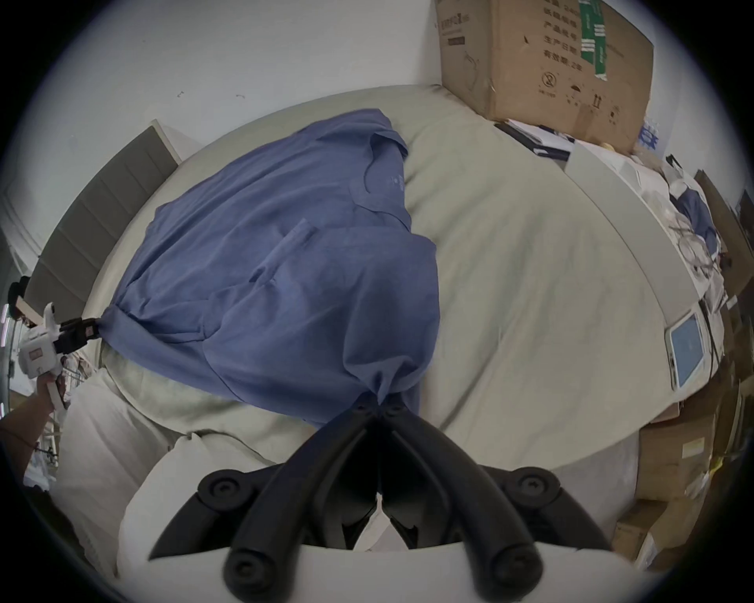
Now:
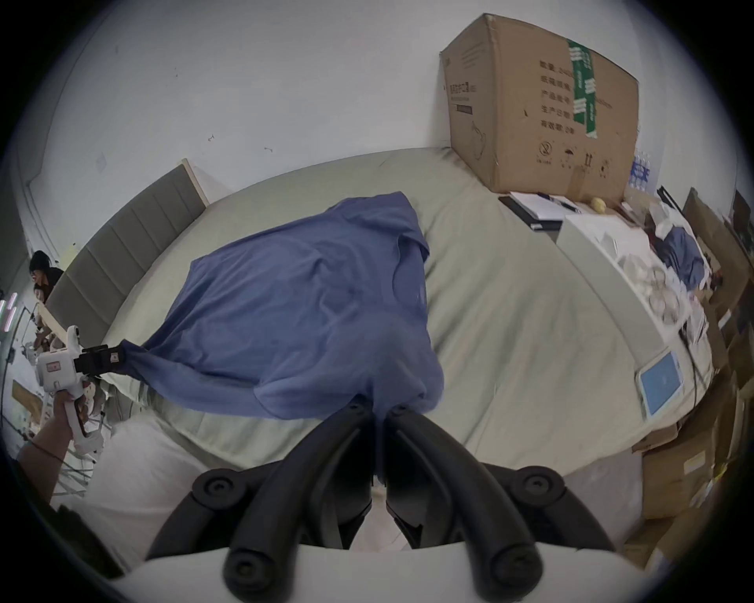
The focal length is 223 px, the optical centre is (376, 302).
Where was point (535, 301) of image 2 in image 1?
[548, 226]
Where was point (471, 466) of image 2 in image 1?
on the gripper
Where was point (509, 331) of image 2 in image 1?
[515, 259]
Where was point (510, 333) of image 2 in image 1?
[518, 262]
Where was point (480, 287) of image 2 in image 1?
[472, 203]
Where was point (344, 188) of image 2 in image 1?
[315, 119]
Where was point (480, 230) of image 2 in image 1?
[472, 147]
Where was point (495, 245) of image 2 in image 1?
[491, 162]
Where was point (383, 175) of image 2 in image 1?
[362, 105]
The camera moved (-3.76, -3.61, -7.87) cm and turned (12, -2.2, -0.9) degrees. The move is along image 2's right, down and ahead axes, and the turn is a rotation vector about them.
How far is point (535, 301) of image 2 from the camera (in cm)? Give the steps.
Match in image 1: (548, 226)
Lens distortion: too large to triangulate
Estimated depth ≈ 26.0 cm
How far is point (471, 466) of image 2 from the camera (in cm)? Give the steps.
Match in image 1: it moves with the camera, so can't triangulate
Estimated depth ≈ 5.0 cm
